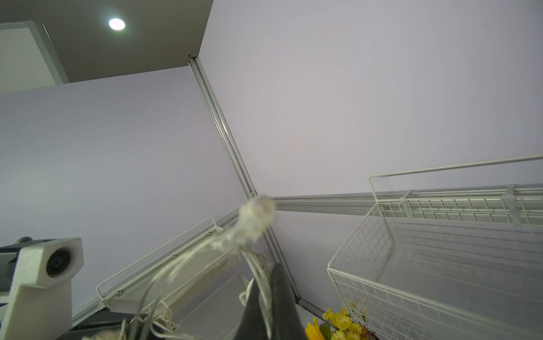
- What depth would a depth sensor at the camera report for the spot at pixel (310, 37) (cm)? A rough figure will do.
- Around 33 centimeters.
- Could you estimate how far the spot at pixel (451, 184) is from the camera (cm)? A rough figure will do.
- Around 26 centimeters.
- Which has more distance from the camera: the spot at pixel (208, 148) or the spot at pixel (163, 248)?
- The spot at pixel (208, 148).
- What depth would a depth sensor at the camera report for the spot at pixel (91, 34) (cm)? A rough figure will do.
- Around 158 centimeters.
- the depth at the spot at pixel (288, 214) (cm)? A rough figure will do.
- Around 60 centimeters.
- Along the viewing direction, how far away is the spot at pixel (493, 269) (cm)? A rough figure will do.
- Around 26 centimeters.
